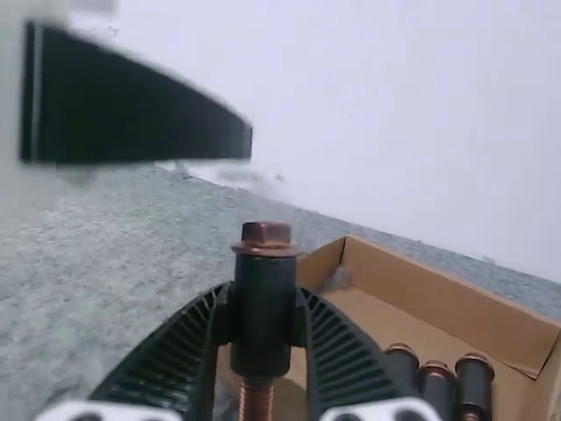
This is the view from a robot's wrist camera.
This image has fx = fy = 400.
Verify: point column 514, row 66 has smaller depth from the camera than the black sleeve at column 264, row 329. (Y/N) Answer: N.
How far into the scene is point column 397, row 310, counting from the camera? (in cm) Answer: It's 31.5 cm away.
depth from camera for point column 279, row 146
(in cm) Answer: Close to 51.0 cm.
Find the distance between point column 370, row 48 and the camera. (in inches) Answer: Close to 16.7 in.
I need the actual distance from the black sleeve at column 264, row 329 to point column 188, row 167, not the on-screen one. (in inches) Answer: I get 19.9 in.
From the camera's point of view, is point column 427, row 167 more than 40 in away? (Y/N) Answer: N.
